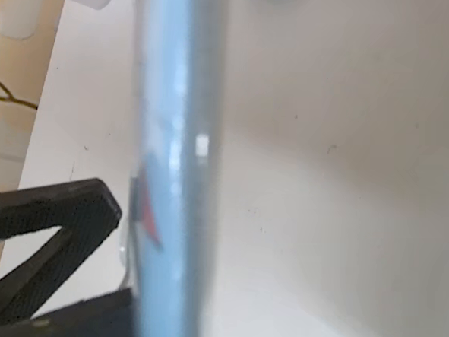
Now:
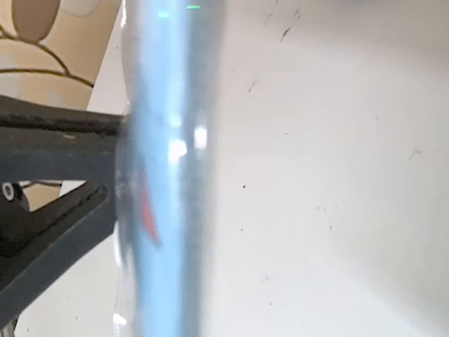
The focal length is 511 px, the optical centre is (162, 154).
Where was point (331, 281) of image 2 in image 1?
[264, 283]
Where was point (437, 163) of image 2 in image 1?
[351, 157]
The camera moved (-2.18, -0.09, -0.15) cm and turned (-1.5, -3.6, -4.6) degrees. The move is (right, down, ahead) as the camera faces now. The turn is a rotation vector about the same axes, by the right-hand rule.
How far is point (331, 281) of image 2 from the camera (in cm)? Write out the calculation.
Same point in image 1: (264, 283)
Lens distortion: small, but non-square pixels can throw off triangulation
Depth by eye ≈ 25.3 cm
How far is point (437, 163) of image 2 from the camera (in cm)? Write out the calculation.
Same point in image 1: (351, 157)
Lens distortion: small
Without the rotation = (351, 157) rotated by (1.5, 3.6, 4.6) degrees = (388, 160)
Parallax in x = 388 - 437 = -49 px
Pixels from centre = 388 - 162 = 226 px
Depth = (focal length * move right - pixels from centre * move ahead) / parallax = (511 * (-2.18) - 226 * (-0.15)) / (-49) = (-1113.98 - (-33.9)) / (-49) = -1080.08 / (-49) = 22.0 cm
